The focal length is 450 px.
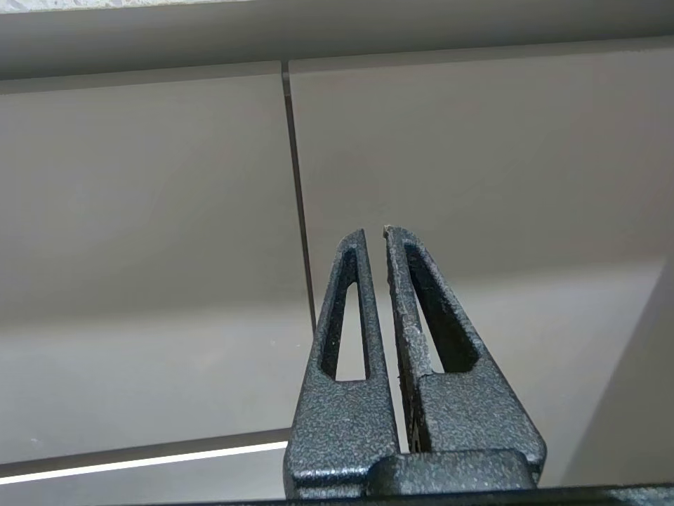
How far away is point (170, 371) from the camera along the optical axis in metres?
0.326

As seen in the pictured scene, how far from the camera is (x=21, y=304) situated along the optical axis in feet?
0.886

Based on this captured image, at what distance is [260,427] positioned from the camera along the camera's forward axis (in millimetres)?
382

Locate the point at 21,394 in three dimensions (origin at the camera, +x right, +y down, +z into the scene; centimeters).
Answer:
(-22.3, 10.0, 32.2)

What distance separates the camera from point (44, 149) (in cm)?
22.3

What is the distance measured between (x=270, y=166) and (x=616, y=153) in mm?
195

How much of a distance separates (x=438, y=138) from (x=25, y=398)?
33.2 centimetres

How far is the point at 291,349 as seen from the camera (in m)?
0.326

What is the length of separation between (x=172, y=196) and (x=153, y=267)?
5.0cm

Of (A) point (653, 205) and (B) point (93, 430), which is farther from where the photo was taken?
(B) point (93, 430)

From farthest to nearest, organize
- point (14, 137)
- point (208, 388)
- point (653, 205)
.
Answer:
point (208, 388) → point (653, 205) → point (14, 137)

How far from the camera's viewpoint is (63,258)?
25.3 cm

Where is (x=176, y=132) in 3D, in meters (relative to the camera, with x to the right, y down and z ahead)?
(-0.080, -0.060, 0.229)

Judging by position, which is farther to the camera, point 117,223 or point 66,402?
point 66,402

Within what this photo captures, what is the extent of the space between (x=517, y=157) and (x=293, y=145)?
12.3 cm

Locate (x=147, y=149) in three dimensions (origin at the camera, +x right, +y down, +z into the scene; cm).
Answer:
(-9.5, -5.2, 22.9)

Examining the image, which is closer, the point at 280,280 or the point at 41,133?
the point at 41,133

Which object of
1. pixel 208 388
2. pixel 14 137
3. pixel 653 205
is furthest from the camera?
pixel 208 388

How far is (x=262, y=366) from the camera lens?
0.334 m

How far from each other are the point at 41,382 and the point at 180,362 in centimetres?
9.5

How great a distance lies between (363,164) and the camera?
0.241 meters

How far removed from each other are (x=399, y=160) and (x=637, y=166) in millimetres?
145

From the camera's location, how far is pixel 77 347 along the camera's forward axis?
0.300 meters
